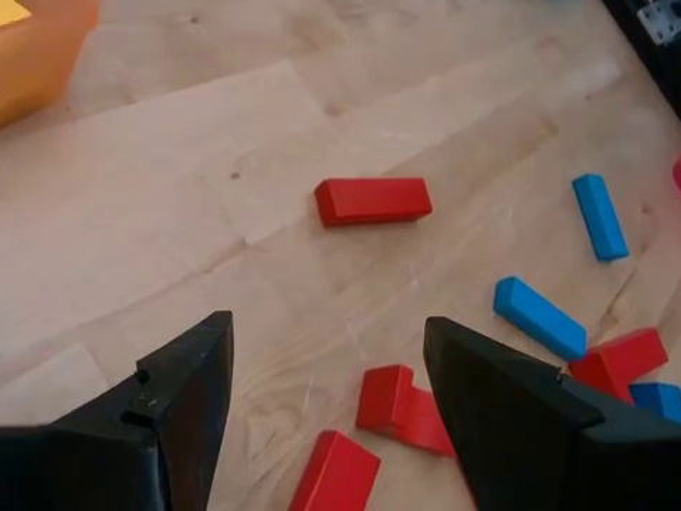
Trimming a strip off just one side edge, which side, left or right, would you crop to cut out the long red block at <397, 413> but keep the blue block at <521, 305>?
left
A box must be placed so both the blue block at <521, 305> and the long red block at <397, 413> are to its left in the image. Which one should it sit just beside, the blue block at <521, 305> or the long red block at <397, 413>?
the blue block
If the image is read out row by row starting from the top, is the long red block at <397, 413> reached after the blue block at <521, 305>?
yes
